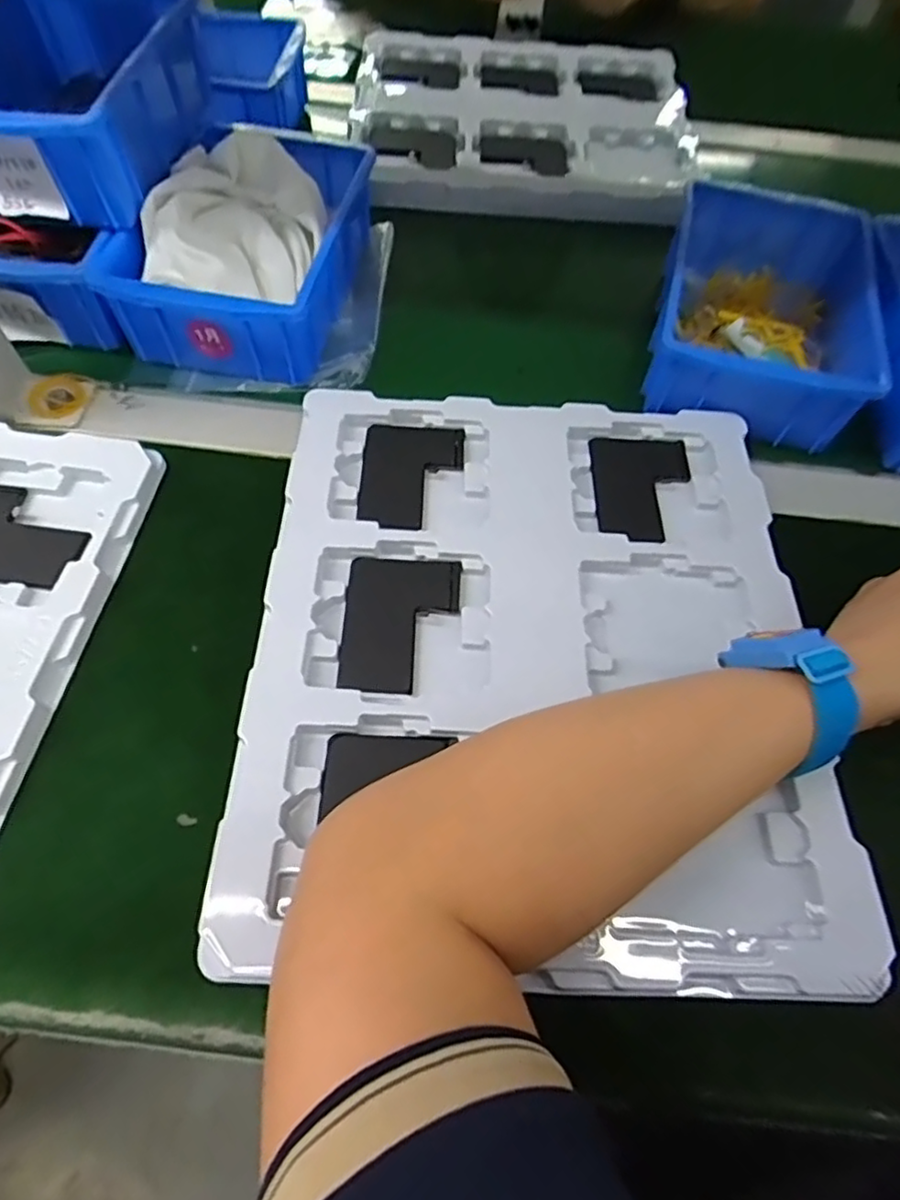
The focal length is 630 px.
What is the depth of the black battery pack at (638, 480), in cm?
38.9
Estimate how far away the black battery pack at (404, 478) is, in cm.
38.4
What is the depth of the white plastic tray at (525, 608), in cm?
32.8
